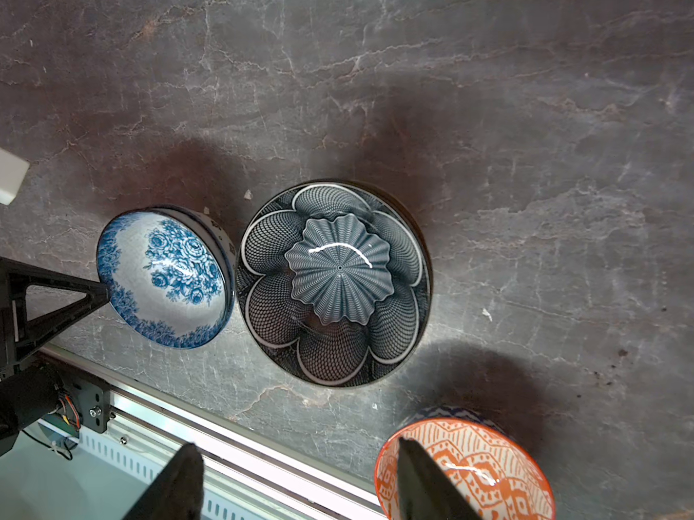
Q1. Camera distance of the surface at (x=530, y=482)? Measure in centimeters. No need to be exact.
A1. 27 cm from the camera.

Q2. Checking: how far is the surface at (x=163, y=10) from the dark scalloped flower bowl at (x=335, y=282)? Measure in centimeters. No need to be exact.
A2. That's roughly 27 cm.

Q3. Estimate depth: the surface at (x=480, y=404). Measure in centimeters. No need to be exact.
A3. Estimated at 31 cm.

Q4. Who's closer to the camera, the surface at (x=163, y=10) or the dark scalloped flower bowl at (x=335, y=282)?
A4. The closer one is the dark scalloped flower bowl at (x=335, y=282).

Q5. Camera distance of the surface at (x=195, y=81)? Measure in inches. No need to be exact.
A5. It's about 12 in away.

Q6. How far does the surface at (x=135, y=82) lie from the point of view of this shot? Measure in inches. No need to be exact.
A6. I'd estimate 12 in.

